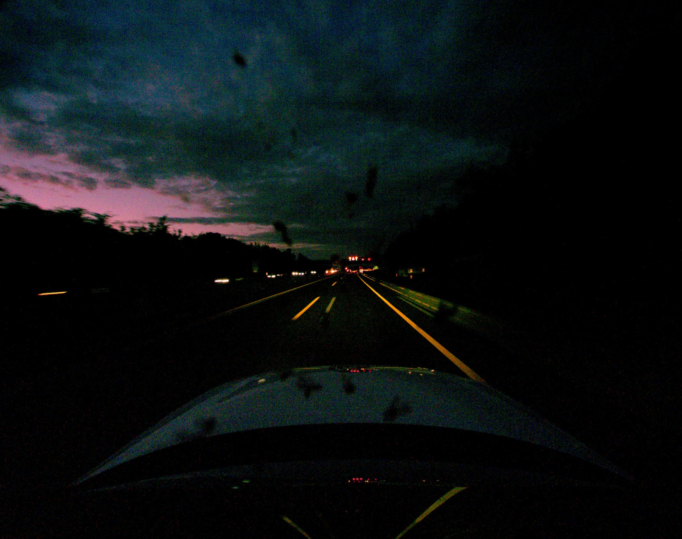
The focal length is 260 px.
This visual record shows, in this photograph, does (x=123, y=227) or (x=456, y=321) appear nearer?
(x=456, y=321)

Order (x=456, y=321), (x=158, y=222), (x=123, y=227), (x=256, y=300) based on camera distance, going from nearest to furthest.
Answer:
(x=456, y=321)
(x=256, y=300)
(x=123, y=227)
(x=158, y=222)

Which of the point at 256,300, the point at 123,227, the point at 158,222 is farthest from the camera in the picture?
the point at 158,222

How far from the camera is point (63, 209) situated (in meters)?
43.1

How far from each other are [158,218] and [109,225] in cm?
2169

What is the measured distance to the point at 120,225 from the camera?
51.0 metres

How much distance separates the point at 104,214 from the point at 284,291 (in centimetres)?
4568

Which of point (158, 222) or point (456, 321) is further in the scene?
point (158, 222)

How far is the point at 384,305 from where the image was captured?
10.6 m

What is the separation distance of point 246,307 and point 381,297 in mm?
6725

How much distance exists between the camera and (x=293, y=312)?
30.6 feet

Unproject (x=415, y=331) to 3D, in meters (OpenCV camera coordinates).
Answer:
(1.77, 1.58, 6.42)

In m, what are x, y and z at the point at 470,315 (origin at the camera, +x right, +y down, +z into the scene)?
(2.95, 1.12, 6.04)

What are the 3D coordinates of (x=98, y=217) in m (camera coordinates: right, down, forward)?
(-42.67, -8.62, 44.06)

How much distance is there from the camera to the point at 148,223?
5922 cm

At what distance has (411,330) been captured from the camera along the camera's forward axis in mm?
6482

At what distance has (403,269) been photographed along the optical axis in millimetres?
36868

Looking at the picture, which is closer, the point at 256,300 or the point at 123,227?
the point at 256,300

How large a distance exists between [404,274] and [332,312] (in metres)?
29.0

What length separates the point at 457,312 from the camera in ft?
22.4

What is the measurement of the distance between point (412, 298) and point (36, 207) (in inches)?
2391

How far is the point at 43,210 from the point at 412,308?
59455 millimetres

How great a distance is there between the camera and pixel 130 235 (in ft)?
165
